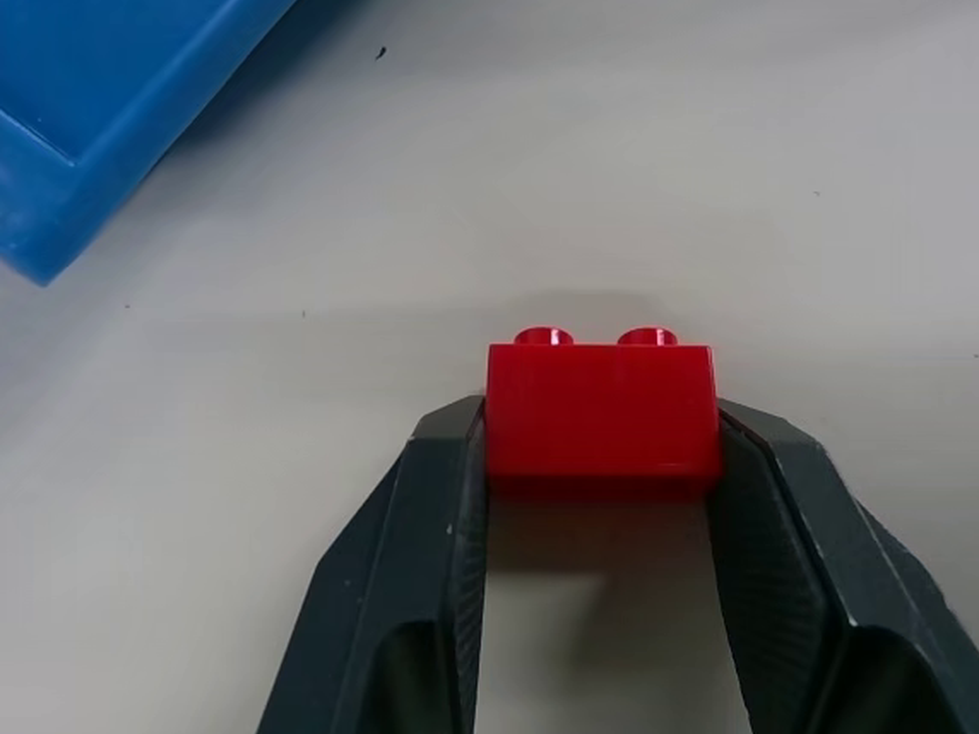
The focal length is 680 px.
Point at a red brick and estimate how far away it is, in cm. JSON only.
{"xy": [603, 409], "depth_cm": 9.3}
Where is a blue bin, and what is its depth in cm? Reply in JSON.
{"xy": [118, 88], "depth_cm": 9.5}
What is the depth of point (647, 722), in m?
0.085
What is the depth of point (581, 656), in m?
0.089
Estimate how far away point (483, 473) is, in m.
0.090
